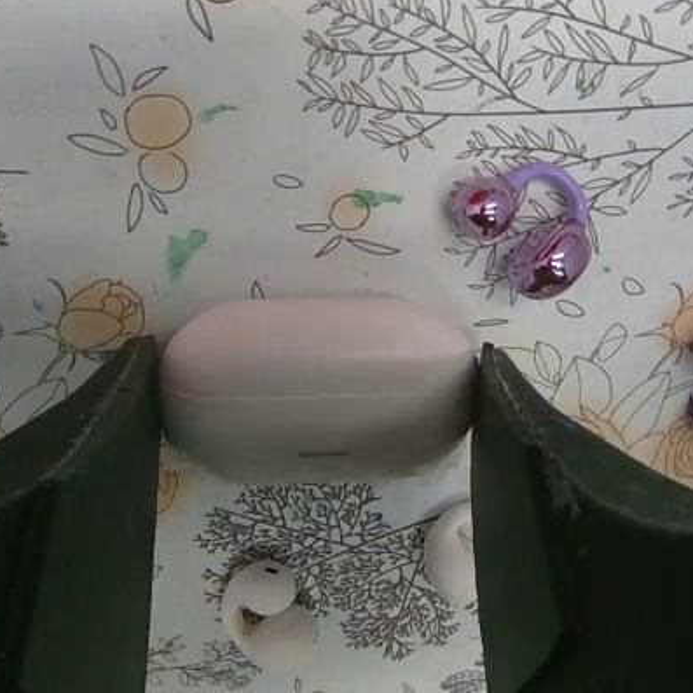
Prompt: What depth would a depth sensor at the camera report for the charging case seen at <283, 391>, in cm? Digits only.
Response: 12.6

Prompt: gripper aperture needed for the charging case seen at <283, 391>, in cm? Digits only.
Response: 3.6

